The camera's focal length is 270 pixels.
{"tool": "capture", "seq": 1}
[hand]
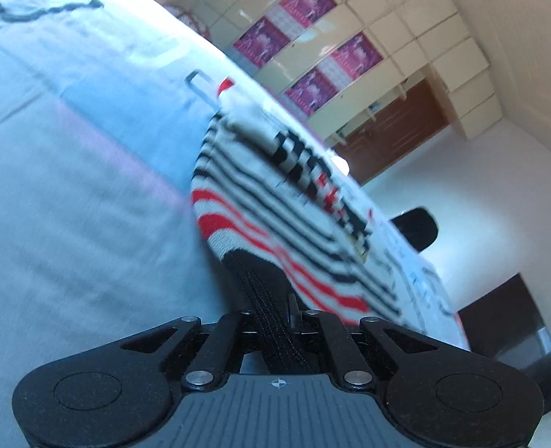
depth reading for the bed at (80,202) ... 0.12 metres.
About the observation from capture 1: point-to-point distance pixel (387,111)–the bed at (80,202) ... 3.87 metres.
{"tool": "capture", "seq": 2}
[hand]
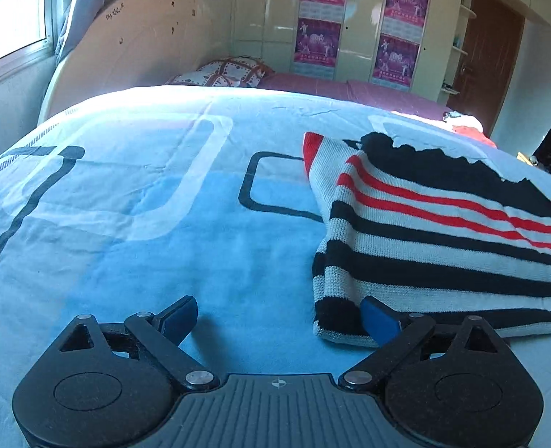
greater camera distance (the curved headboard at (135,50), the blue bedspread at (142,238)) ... The curved headboard.
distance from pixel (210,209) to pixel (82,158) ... 0.21 metres.
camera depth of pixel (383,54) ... 2.07 metres.
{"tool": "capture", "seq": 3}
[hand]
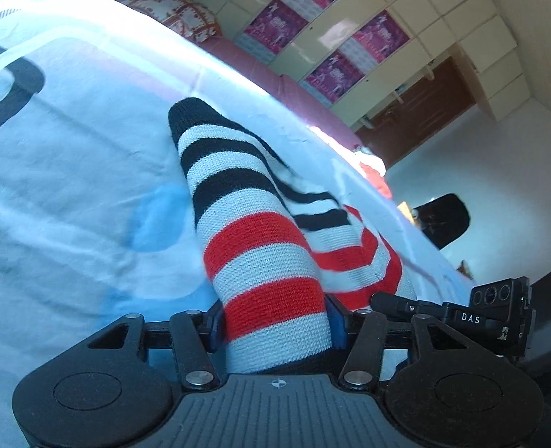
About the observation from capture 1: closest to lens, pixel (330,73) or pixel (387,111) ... Pixel (330,73).
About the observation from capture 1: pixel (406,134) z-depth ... 3.50 metres.
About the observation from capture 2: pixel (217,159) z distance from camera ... 0.28 metres.
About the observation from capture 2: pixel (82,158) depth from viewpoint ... 0.27 metres.
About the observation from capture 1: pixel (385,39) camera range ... 2.21 metres.
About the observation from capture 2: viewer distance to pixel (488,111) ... 2.52 metres.
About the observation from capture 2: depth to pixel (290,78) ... 1.78 metres.
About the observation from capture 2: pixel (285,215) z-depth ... 0.22 metres.
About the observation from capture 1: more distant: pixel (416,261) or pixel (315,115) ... Pixel (315,115).
